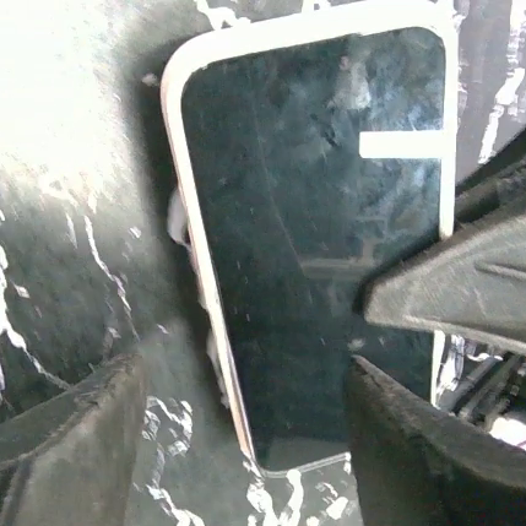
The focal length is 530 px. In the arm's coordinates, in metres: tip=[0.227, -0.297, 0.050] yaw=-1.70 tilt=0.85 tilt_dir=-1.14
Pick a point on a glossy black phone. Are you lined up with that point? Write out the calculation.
Glossy black phone: pixel (316, 221)
Where the gripper would land if lowered vertically: (179, 326)
Offset right in the picture ≈ 0.027 m
Offset up in the picture ≈ 0.036 m
Picture right, in the arm's axes = (cos(yaw), sin(yaw)) = (cos(-1.70), sin(-1.70)) = (-0.129, -0.992)
Picture up, in the arm's axes = (-sin(yaw), cos(yaw)) = (0.992, -0.129)
Move = offset right * picture right + offset up * picture up = 0.027 * (-0.129, -0.992) + 0.036 * (0.992, -0.129) = (0.032, -0.031) m
New position = tip + move = (0.227, -0.297) + (0.032, -0.031) = (0.259, -0.328) m
Length of the move = sqrt(0.032^2 + (-0.031)^2) = 0.045 m
Lined up (within 0.02 m)? 0.045 >= 0.02, so no
